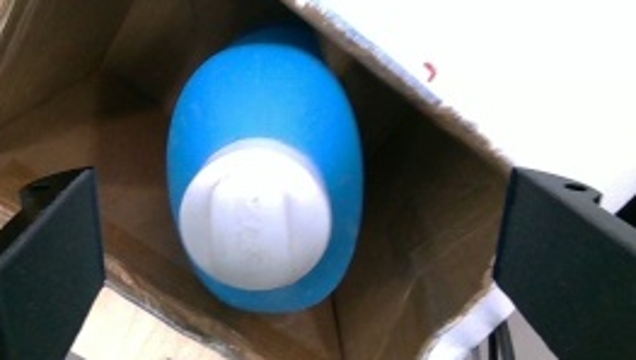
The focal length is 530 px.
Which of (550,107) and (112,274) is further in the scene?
(550,107)

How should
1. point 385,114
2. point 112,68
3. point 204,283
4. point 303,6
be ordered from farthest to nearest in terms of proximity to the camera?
point 385,114
point 112,68
point 204,283
point 303,6

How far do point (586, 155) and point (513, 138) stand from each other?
4.4cm

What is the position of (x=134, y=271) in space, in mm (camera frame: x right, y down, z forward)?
(-56, 28, 155)

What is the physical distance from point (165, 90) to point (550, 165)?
0.226 m

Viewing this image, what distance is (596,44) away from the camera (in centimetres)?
29.9

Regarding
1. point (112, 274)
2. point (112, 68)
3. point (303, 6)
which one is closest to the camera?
point (303, 6)

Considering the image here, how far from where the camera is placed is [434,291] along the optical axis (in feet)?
0.589

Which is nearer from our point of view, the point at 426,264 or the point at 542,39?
the point at 426,264

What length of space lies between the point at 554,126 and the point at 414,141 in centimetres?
9.6

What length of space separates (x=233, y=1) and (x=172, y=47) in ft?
0.135

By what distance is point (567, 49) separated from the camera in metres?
0.299

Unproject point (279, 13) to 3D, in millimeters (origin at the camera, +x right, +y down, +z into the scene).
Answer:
(-21, -88, 278)

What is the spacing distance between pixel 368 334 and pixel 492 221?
62 mm

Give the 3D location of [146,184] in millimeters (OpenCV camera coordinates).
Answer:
(-69, 2, 205)

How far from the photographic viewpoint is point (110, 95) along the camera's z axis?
0.843 feet

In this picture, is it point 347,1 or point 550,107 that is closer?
point 347,1

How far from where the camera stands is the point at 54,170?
17.0 cm

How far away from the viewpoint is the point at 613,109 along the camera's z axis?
0.312m

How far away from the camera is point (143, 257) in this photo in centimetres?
16.5

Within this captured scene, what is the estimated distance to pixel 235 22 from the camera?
0.916 ft

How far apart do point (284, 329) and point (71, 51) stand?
138mm

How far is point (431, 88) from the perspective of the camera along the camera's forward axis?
0.991 ft
